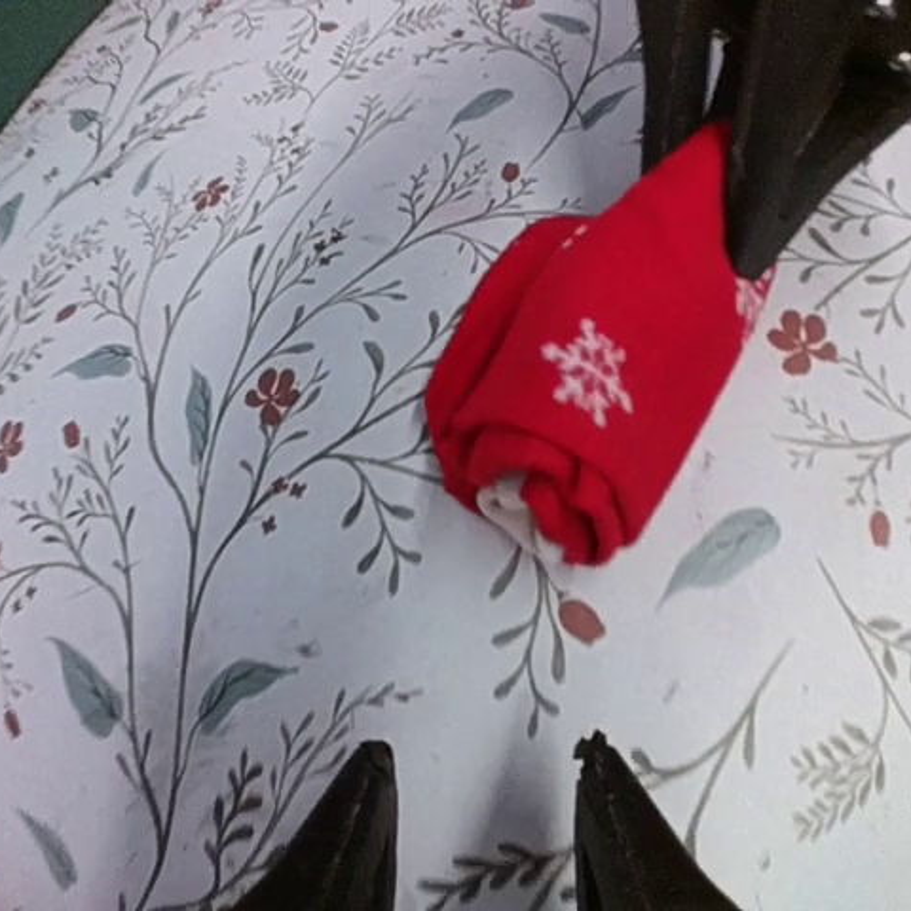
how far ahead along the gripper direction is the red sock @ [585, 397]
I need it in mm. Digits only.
30
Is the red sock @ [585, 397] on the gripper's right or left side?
right
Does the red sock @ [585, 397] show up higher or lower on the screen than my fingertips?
higher
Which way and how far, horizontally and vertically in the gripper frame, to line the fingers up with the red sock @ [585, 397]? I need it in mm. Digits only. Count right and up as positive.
[15, 52]
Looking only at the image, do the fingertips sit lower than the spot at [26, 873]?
no
